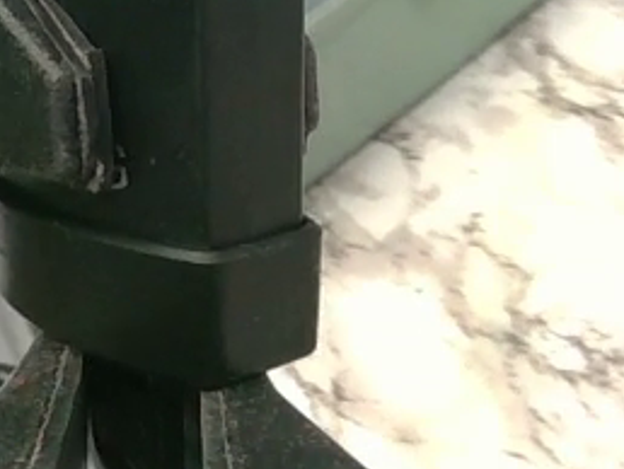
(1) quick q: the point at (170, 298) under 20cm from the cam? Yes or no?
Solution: yes
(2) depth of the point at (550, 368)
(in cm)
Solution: Somewhere near 45.1cm.
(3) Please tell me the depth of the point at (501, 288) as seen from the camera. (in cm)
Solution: 48.9cm or so.
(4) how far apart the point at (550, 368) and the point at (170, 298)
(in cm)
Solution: Estimated: 36.7cm.
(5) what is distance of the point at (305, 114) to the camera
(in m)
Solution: Around 0.117m.
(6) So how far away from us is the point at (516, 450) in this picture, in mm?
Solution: It's about 433mm away.
